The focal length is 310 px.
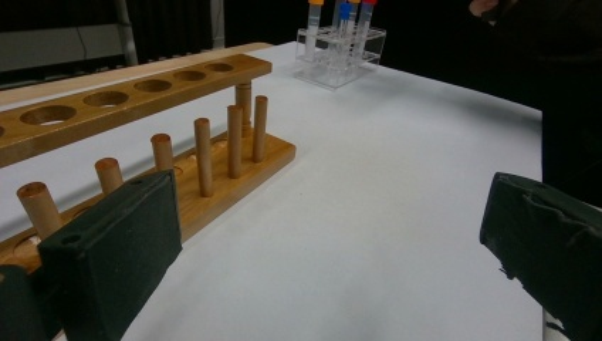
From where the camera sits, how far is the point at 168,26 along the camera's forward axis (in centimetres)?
224.2

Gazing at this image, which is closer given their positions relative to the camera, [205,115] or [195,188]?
[195,188]

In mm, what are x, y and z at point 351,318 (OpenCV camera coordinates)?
(29, 83, 172)

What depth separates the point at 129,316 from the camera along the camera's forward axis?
0.211 ft

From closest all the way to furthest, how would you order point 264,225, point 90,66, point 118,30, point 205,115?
point 264,225, point 205,115, point 118,30, point 90,66

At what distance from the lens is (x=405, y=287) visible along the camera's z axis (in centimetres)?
19.3

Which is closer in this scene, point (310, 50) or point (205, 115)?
point (205, 115)

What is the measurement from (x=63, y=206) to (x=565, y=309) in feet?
0.89

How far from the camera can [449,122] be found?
420 millimetres

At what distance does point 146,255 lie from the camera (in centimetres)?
7.0

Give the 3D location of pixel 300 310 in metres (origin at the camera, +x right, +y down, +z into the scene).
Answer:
(0.000, 0.079, 0.173)

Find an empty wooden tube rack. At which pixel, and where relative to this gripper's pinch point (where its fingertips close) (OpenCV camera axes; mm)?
(162, 151), offset (-86, -17, 56)

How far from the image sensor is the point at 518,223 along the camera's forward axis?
7.4 centimetres

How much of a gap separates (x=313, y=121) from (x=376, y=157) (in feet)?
0.31

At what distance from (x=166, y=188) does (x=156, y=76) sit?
0.530 ft

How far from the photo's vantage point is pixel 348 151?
1.069ft

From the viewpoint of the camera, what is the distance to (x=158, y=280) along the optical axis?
75mm

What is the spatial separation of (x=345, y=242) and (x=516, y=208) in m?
0.15
